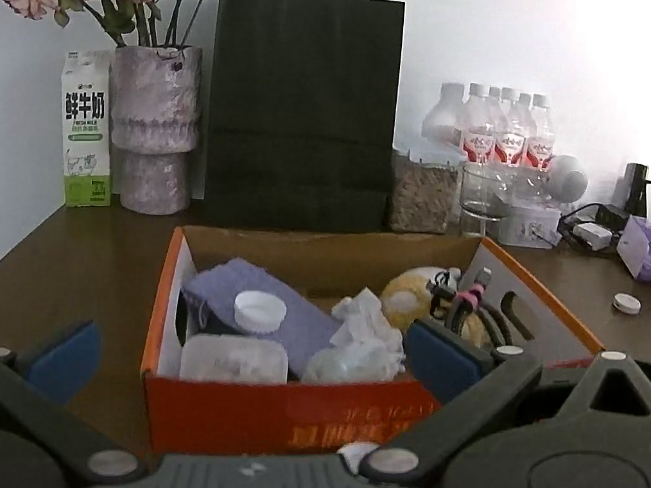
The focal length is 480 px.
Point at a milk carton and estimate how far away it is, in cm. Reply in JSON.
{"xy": [87, 128], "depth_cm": 66.9}
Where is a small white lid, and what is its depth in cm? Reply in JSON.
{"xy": [626, 304], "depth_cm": 46.1}
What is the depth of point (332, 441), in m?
0.275
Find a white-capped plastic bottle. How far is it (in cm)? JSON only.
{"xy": [235, 360], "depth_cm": 27.2}
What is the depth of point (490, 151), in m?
0.692
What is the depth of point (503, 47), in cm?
68.8
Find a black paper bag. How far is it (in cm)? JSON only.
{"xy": [303, 109], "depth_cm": 63.2}
